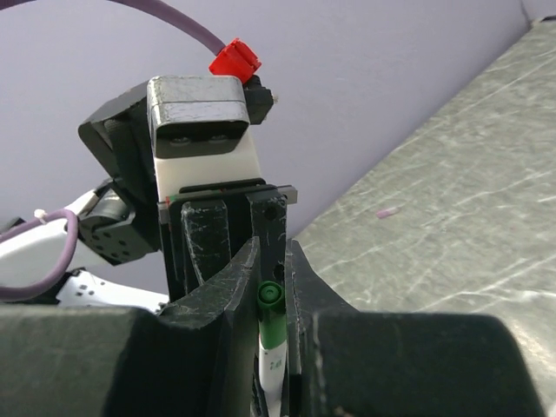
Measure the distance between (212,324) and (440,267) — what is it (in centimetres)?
45.2

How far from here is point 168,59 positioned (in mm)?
568

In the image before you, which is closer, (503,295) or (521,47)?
(503,295)

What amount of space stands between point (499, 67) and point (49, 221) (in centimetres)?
76.6

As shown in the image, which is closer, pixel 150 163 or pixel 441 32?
pixel 150 163

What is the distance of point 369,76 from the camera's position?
660 millimetres

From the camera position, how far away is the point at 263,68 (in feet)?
1.997

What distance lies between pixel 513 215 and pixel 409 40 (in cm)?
40.3

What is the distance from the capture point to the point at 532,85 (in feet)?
1.825

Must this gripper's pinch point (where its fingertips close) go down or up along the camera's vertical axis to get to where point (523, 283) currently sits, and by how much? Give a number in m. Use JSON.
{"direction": "down", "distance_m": 0.066}

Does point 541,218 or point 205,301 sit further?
point 541,218

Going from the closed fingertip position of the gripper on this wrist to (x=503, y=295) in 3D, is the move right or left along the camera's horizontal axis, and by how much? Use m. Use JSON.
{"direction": "right", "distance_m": 0.248}

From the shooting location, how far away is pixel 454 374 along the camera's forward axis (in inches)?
1.19

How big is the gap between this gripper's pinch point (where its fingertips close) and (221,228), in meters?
0.035

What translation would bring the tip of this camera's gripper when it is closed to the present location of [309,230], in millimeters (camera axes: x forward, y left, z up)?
(557, -57, -31)

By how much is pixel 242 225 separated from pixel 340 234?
466mm

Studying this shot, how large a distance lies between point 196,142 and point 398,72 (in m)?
0.617

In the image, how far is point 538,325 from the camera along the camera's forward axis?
0.335 m

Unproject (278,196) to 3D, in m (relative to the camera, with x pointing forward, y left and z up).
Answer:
(0.183, 0.003, 0.005)

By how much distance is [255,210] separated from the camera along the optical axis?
6.98 inches

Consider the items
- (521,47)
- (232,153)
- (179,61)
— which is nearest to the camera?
(232,153)

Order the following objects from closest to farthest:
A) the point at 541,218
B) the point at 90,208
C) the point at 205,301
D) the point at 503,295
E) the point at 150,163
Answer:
1. the point at 205,301
2. the point at 150,163
3. the point at 90,208
4. the point at 503,295
5. the point at 541,218

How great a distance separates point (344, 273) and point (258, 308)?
0.458m

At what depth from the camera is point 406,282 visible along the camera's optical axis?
0.469 m

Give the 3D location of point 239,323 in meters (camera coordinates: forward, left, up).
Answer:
(0.084, 0.011, -0.029)

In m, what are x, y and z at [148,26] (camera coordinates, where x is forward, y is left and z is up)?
(0.542, 0.218, 0.288)

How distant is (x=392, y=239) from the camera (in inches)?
21.27
